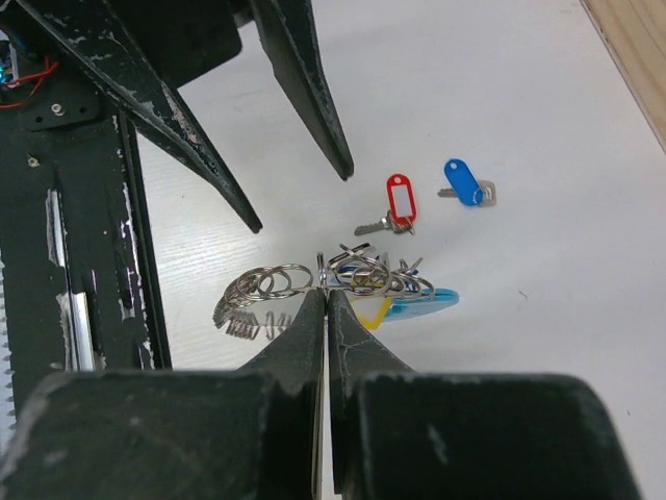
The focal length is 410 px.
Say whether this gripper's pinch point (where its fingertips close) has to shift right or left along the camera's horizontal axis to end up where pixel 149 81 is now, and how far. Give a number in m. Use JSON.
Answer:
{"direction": "left", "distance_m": 0.056}

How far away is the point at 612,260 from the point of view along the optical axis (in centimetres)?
35.8

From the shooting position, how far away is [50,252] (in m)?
0.348

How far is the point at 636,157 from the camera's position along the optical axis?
0.378m

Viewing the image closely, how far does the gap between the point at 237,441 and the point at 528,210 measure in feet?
1.265

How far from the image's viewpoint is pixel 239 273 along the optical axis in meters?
0.351

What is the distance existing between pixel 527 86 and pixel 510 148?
68 mm

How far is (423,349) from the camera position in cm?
34.0

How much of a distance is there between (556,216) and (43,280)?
0.453m

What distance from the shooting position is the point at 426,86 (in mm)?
389

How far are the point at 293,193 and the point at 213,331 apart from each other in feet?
0.455

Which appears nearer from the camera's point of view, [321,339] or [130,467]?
[130,467]

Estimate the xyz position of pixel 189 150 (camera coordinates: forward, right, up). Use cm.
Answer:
(13.9, -4.9, 3.5)

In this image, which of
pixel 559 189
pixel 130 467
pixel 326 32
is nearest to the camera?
pixel 130 467

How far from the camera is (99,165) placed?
0.367 metres

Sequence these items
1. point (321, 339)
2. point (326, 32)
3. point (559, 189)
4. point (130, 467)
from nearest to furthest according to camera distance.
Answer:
point (130, 467), point (321, 339), point (559, 189), point (326, 32)

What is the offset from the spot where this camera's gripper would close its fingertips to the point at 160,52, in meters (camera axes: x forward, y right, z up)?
(0.006, -0.065, 0.093)

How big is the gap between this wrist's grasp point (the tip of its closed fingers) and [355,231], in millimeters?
214

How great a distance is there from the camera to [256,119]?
380mm

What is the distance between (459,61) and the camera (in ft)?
1.296

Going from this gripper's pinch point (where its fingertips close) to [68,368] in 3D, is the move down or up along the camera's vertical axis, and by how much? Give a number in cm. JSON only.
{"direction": "down", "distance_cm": 7.9}

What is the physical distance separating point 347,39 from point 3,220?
1.168 ft

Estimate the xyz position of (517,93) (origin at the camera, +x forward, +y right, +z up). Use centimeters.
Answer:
(38.9, 17.8, 15.3)

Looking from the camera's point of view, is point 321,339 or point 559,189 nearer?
point 321,339

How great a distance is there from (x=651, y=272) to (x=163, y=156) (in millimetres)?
451

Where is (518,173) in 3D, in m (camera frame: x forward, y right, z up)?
(0.373, 0.172, 0.072)

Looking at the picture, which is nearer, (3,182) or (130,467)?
(130,467)
